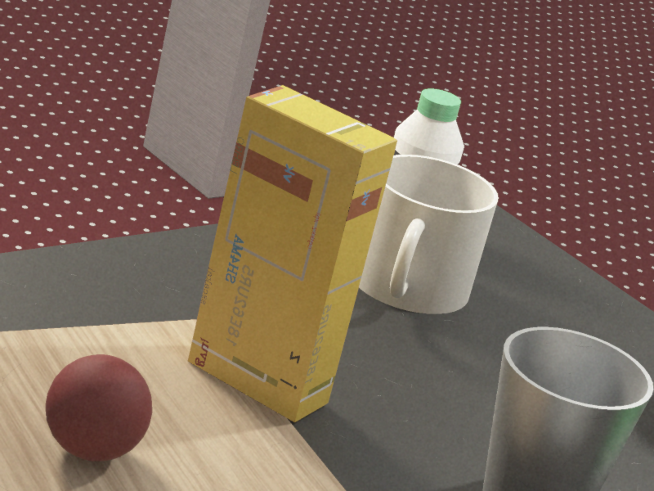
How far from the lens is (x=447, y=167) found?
130.3 centimetres

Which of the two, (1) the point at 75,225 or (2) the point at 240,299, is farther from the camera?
(1) the point at 75,225

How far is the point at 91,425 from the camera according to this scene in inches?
38.27

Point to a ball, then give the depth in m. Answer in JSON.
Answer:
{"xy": [99, 407], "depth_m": 0.971}

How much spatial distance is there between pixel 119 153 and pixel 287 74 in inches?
23.30

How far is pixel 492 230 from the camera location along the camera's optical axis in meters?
1.414

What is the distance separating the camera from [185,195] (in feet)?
9.462

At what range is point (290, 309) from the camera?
3.506ft

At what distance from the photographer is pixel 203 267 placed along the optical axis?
4.092 feet

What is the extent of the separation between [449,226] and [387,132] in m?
2.103

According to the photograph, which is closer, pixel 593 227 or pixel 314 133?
pixel 314 133

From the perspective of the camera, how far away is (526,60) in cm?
387.0

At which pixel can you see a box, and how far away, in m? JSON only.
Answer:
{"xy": [289, 250], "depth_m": 1.058}

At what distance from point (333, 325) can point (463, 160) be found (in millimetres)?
2231

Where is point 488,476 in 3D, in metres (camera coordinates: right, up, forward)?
(0.094, -0.135, 1.055)

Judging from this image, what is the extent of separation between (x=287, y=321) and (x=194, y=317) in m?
0.126

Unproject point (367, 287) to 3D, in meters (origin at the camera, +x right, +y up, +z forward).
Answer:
(0.028, -0.030, 1.266)

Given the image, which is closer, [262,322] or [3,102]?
[262,322]

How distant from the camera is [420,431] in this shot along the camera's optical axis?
111.7 centimetres
